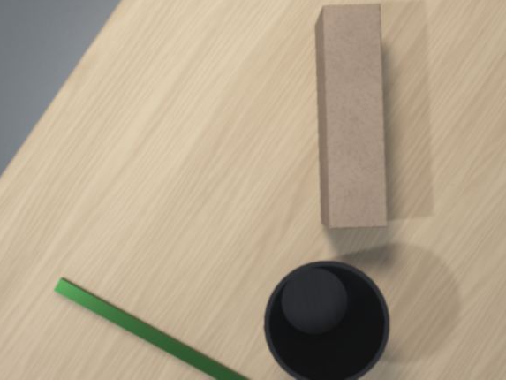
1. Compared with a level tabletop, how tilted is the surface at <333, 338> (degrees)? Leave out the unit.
82
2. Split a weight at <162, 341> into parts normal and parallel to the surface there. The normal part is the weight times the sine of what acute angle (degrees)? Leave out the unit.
89
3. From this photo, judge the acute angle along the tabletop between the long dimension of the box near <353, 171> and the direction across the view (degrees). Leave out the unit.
88
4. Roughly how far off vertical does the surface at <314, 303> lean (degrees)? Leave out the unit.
90
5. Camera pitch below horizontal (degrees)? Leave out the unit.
89
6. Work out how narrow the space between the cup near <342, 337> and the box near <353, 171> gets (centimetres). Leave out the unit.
2
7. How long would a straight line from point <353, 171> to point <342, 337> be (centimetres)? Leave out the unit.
11
